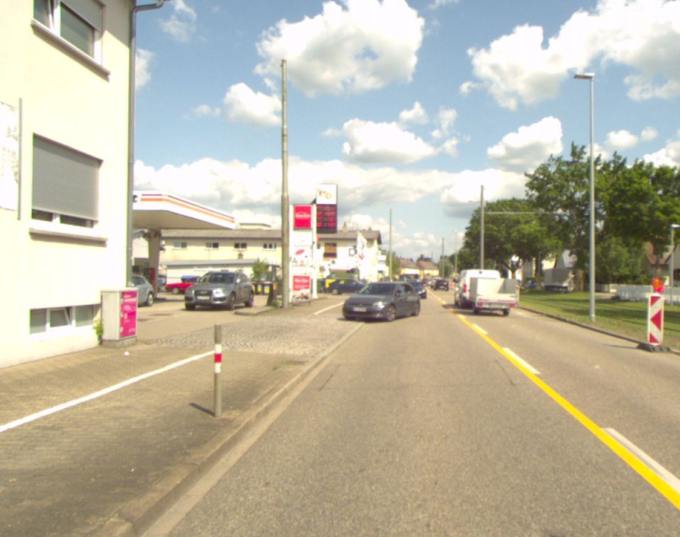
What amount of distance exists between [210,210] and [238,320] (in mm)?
10950

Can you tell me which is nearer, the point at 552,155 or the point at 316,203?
the point at 316,203

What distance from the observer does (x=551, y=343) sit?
12.6 metres

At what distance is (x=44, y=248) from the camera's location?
9.61m

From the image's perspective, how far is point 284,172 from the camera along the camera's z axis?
24819 mm

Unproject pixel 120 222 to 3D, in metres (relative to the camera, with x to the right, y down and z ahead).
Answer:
(-4.26, -0.90, 11.84)

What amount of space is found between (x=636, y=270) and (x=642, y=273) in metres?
7.51

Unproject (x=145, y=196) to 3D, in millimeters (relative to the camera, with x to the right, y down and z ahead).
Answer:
(-7946, -3035, 24954)

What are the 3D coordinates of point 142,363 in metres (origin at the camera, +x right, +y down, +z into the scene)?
(-3.36, 1.69, 10.31)

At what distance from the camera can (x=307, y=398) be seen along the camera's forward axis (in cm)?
775

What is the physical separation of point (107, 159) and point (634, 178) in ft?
104

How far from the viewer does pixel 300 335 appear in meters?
15.4

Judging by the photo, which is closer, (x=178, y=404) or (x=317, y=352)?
(x=178, y=404)

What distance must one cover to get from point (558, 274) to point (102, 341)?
2165 inches

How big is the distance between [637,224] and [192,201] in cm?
2631

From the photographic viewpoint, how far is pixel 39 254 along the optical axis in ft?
31.2

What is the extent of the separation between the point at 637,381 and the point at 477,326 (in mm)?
8619

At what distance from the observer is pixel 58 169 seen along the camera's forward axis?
33.2ft

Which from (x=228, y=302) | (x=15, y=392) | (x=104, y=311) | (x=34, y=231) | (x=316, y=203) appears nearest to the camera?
(x=15, y=392)

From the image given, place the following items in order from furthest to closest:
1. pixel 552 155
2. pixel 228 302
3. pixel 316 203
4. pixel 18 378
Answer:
pixel 552 155 > pixel 316 203 > pixel 228 302 > pixel 18 378

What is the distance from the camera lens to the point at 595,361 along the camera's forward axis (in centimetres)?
968

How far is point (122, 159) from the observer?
39.2ft
